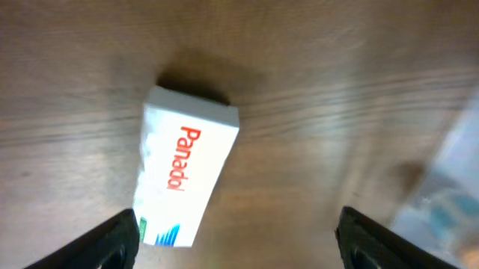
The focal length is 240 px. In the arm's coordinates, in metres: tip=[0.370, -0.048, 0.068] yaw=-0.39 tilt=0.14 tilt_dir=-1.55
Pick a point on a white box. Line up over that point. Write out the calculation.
White box: at (190, 130)
Where the gripper would land: (233, 145)
Gap right in the image ≈ -0.022 m
Gap up in the image ≈ 0.011 m
Image right, in the arm's axes = (cos(yaw), sin(yaw)) = (cos(-0.39), sin(-0.39)) = (0.925, -0.380)
Image up, in the arm's axes = (-sin(yaw), cos(yaw)) = (0.380, 0.925)
Move = gap right × image right + gap up × image up = -0.022 × (0.925, -0.380) + 0.011 × (0.380, 0.925) = (-0.016, 0.019) m
New position = tip + move = (0.370, -0.048) + (-0.016, 0.019) = (0.354, -0.029) m
Length of the move = √((-0.016)² + 0.019²) = 0.025 m
Lined up before moving (within 0.02 m)? 0.025 ≥ 0.02, so no
